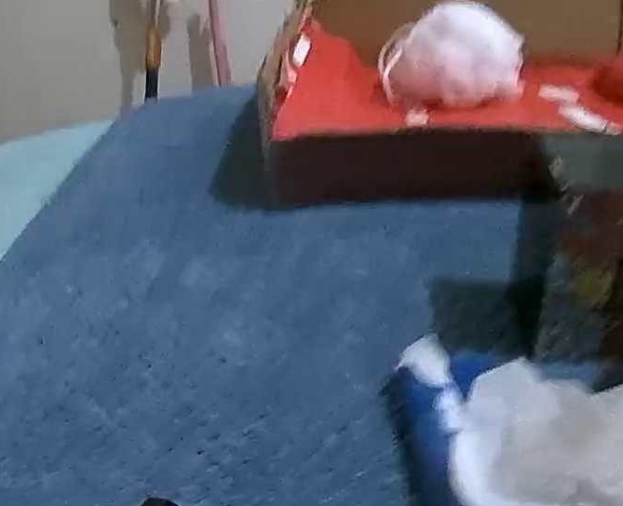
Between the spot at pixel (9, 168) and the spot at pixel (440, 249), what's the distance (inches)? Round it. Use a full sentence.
The spot at pixel (440, 249) lies at a distance from the spot at pixel (9, 168) of about 15 inches.
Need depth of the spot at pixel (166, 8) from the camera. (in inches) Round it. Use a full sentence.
In camera coordinates, the spot at pixel (166, 8) has a depth of 47 inches.
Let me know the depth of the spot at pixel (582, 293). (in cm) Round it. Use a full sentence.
From where the picture was taken, the spot at pixel (582, 293) is about 16 centimeters away.
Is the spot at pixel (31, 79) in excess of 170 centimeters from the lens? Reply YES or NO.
NO
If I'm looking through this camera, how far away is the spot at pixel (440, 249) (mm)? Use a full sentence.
From where the picture was taken, the spot at pixel (440, 249) is about 235 millimeters away.
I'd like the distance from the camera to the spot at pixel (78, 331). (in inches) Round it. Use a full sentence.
The distance between the lens and the spot at pixel (78, 331) is 9 inches.
